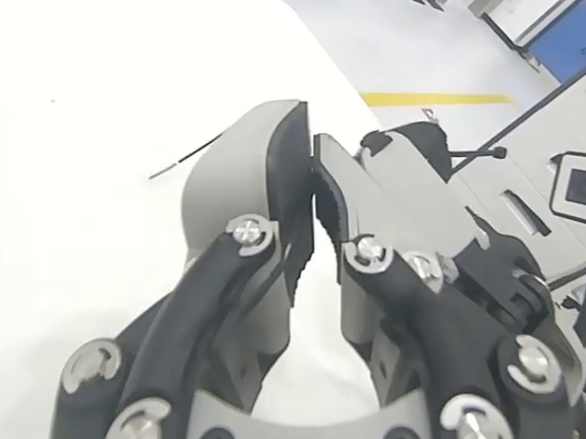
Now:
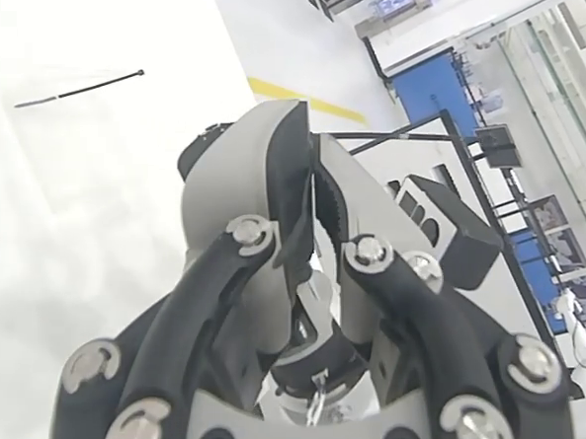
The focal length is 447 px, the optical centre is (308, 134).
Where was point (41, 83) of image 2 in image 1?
[166, 154]
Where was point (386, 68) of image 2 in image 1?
[517, 38]
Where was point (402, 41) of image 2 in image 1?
[527, 4]
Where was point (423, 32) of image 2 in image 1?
out of view
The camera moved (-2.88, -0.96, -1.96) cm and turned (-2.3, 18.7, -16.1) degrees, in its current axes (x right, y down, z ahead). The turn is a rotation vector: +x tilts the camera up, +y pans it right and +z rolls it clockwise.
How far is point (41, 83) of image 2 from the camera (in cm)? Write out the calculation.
In image 1: (166, 154)
Lens distortion: small
Corrected for the turn = (166, 154) rotated by (2.3, -18.7, 16.1) degrees = (-16, 68)
Parallax in x = -16 - 41 = -57 px
Pixels from centre = -16 - 308 = -324 px
Depth = (focal length * move right - pixels from centre * move ahead) / parallax = (447 * (-2.88) - (-324) * (-1.96)) / (-57) = (-1287.36 - 635.04) / (-57) = -1922.4 / (-57) = 33.7 cm
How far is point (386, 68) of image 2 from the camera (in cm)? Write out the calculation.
In image 1: (517, 38)
Lens distortion: small
Corrected for the turn = (517, 38) rotated by (2.3, -18.7, 16.1) degrees = (379, 66)
Parallax in x = 379 - 386 = -7 px, too small to triangulate
Depth by eye ~ 409.5 cm
